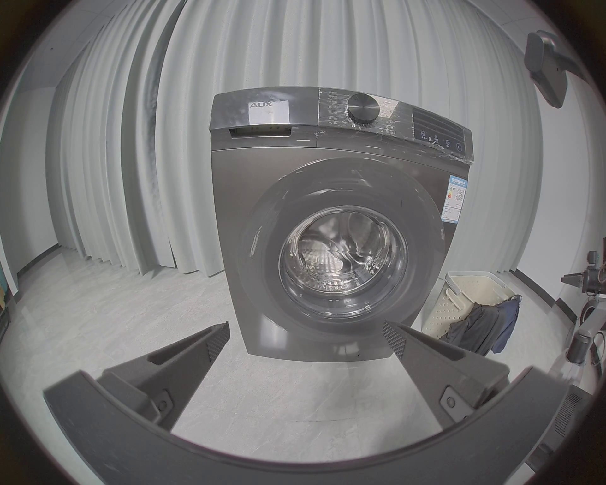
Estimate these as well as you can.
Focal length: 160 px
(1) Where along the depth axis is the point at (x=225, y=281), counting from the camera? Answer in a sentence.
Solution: From the lens, the point at (x=225, y=281) is about 1.007 m away.
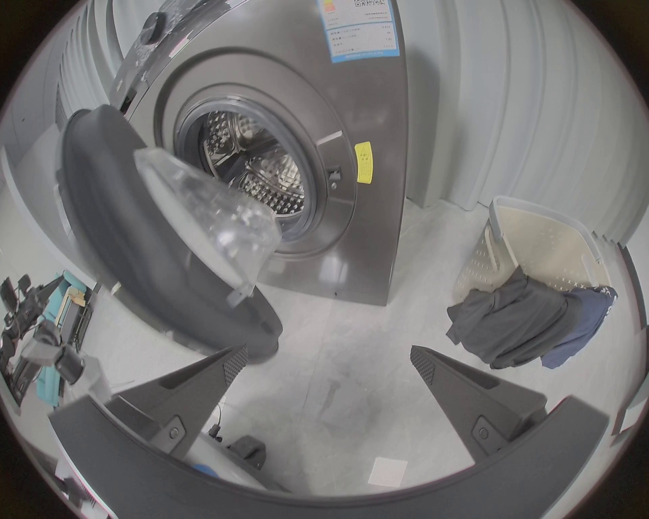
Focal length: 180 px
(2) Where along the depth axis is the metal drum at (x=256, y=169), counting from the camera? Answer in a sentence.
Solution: From the lens, the metal drum at (x=256, y=169) is about 0.602 m away.
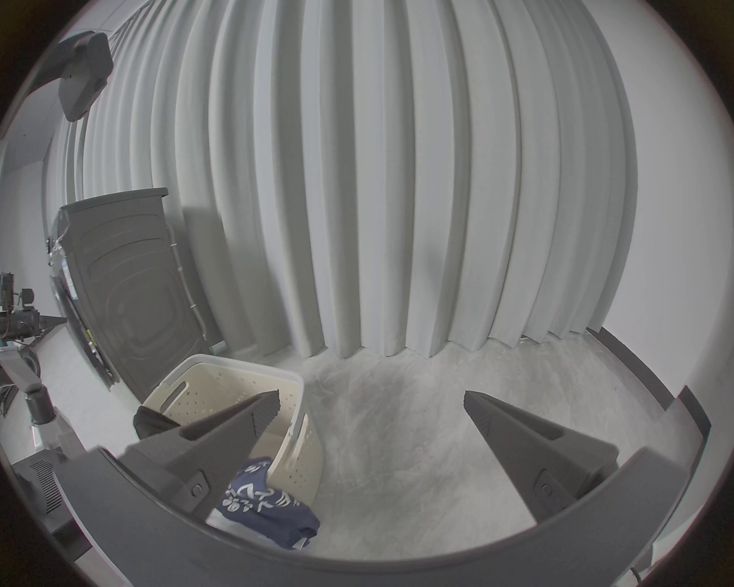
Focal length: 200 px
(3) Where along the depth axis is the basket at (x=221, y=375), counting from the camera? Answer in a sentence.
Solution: From the lens, the basket at (x=221, y=375) is about 0.440 m away.
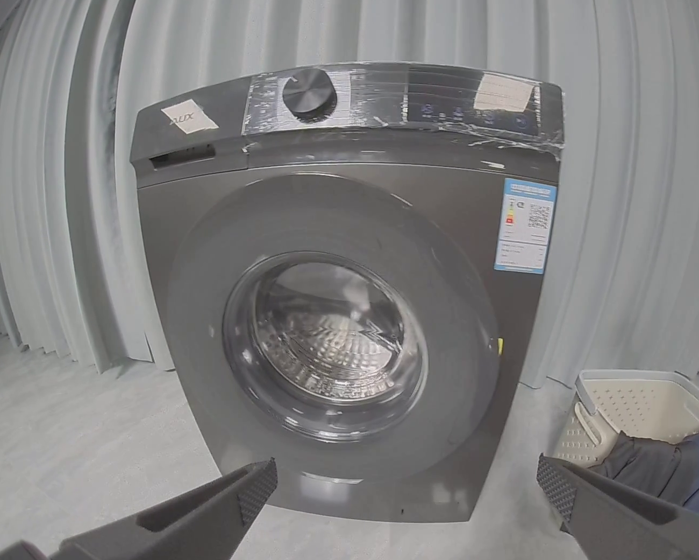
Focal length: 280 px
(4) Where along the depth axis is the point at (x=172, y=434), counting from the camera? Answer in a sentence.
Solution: From the lens, the point at (x=172, y=434) is about 0.789 m away.
